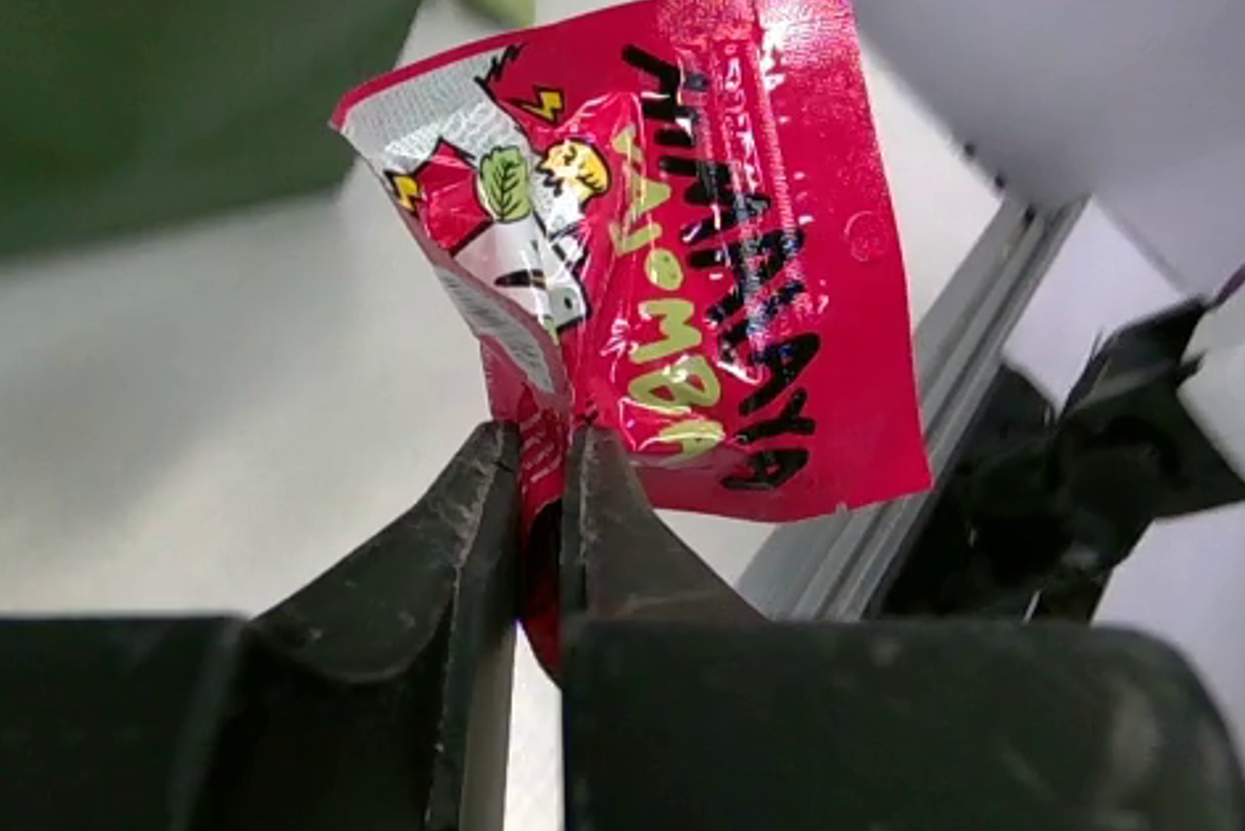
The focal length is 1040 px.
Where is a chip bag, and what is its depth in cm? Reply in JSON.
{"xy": [639, 191], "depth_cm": 15.2}
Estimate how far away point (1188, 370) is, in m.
0.400
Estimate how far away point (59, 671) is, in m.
0.033
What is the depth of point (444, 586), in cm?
8.7
